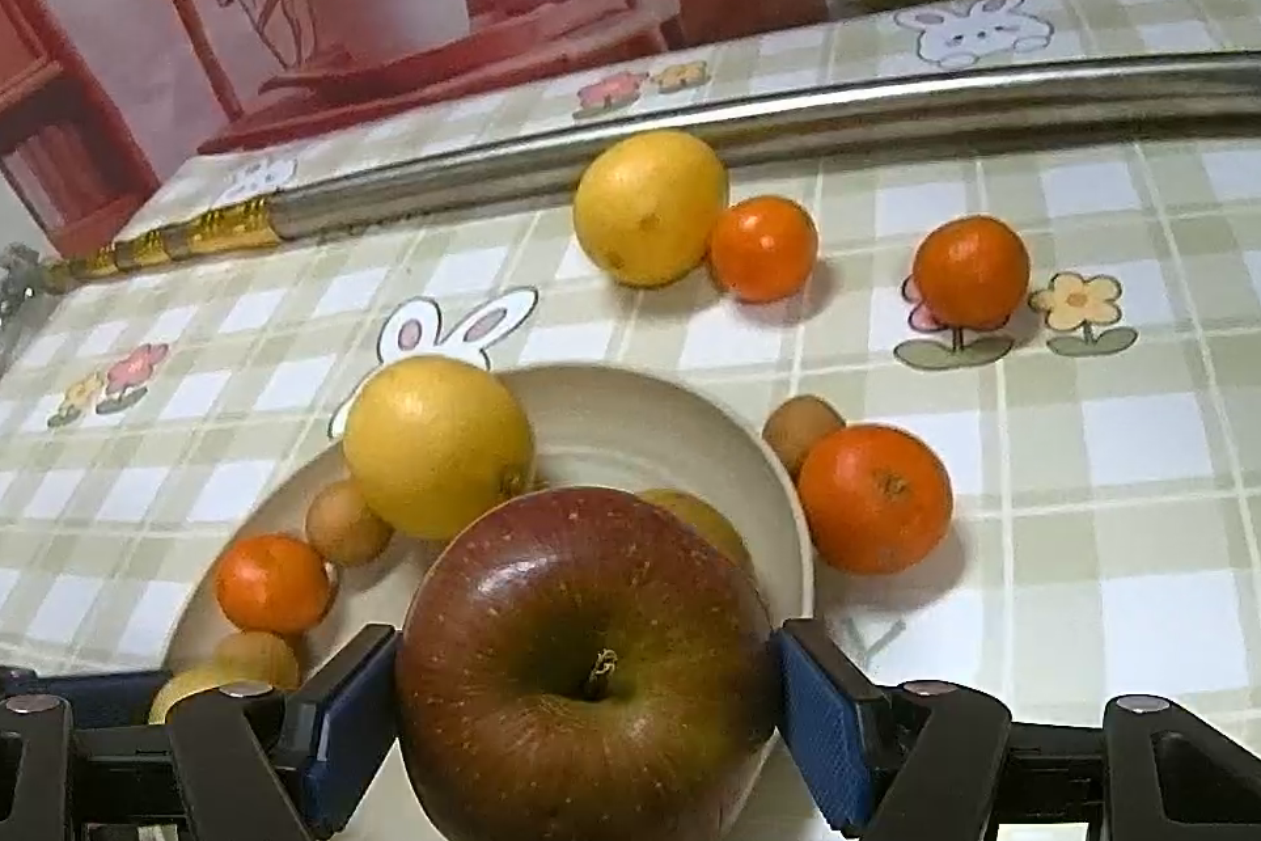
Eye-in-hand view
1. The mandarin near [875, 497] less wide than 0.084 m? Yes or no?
yes
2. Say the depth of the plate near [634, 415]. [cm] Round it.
about 29 cm
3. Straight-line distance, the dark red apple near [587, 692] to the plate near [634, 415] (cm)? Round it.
about 17 cm
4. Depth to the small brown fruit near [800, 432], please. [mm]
about 260 mm
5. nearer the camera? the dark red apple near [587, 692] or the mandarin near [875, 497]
the dark red apple
